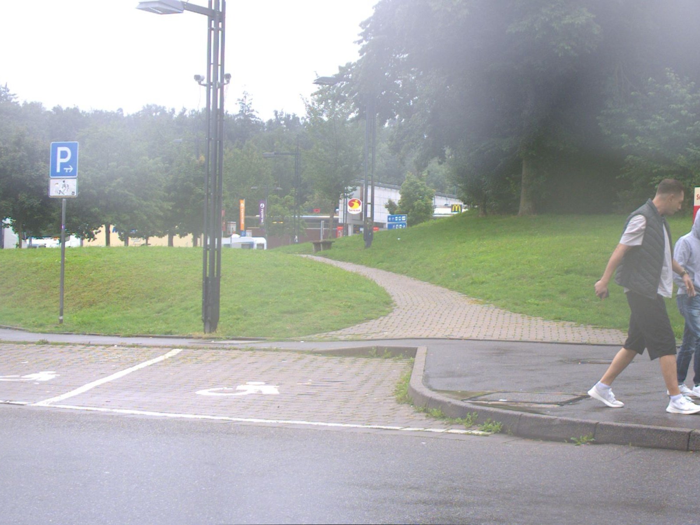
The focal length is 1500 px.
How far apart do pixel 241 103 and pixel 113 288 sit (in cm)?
641

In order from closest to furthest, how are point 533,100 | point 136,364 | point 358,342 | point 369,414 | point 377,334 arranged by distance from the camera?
point 369,414 < point 136,364 < point 358,342 < point 377,334 < point 533,100

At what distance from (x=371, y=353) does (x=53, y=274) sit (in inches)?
494

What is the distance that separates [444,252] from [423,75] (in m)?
17.2

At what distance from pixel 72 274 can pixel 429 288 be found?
7.15 m

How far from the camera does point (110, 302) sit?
27736 mm

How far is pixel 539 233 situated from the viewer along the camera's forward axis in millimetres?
40683

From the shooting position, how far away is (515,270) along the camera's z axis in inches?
1234

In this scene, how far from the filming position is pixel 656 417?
39.2 ft

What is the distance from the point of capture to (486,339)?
20.4 meters

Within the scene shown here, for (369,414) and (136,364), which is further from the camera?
(136,364)

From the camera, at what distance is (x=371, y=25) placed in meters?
44.2

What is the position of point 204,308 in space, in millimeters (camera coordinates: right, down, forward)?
(-2531, 795, 26124)

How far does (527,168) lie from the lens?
51251 millimetres

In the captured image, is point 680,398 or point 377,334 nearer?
point 680,398

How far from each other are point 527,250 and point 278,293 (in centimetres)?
957

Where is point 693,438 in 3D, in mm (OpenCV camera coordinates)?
(2455, 1246, 10736)

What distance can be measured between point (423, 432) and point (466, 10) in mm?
30349

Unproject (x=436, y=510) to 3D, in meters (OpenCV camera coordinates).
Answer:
(0.50, 1.41, 8.56)

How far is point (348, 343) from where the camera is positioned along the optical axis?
68.7ft

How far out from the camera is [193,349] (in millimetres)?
20743

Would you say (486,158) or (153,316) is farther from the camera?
(486,158)

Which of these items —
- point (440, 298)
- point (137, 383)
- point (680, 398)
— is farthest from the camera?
point (440, 298)
